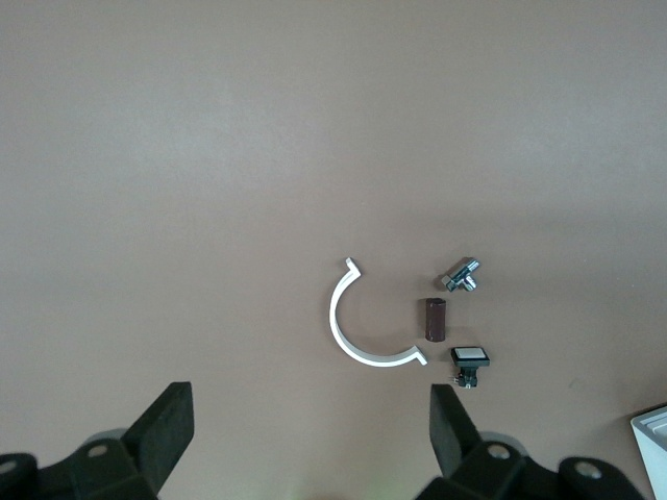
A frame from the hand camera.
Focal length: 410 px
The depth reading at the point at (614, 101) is 55.6 centimeters.
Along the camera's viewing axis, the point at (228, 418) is 66.3 centimeters out.
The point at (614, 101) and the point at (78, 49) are 74.7 centimeters apart.
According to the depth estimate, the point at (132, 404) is 66.0 centimeters from the camera.
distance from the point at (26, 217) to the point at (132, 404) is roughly 33.6 centimeters
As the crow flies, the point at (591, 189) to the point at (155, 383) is 73.3 centimeters.
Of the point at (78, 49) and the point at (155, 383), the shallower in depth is the point at (78, 49).
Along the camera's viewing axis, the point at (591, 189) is 58.0 centimeters out.
